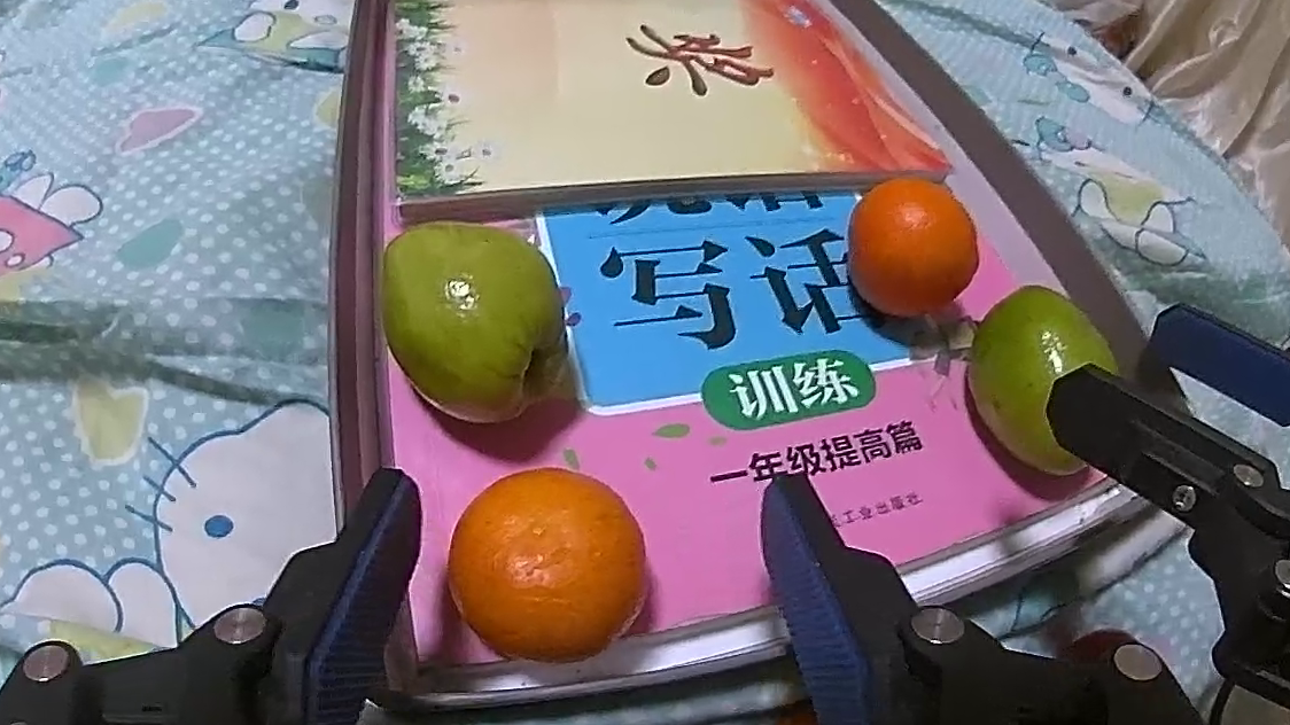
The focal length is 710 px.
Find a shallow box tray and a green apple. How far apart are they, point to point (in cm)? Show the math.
Shallow box tray: pixel (351, 254), depth ≈ 16.9 cm
Green apple: pixel (475, 322), depth ≈ 14.5 cm
Gap across the image ≈ 4.0 cm
Depth gap = 16.9 - 14.5 = 2.4 cm
Distance = sqrt(gap across the image^2 + depth gap^2) = sqrt(4.0^2 + 2.4^2) = 4.7 cm
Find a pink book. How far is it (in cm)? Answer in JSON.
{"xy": [682, 494], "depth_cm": 16.0}
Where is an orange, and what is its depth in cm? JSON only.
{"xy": [546, 563], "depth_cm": 11.7}
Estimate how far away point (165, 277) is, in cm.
16.2
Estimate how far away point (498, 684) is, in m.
0.11
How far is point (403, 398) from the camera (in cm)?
16.7
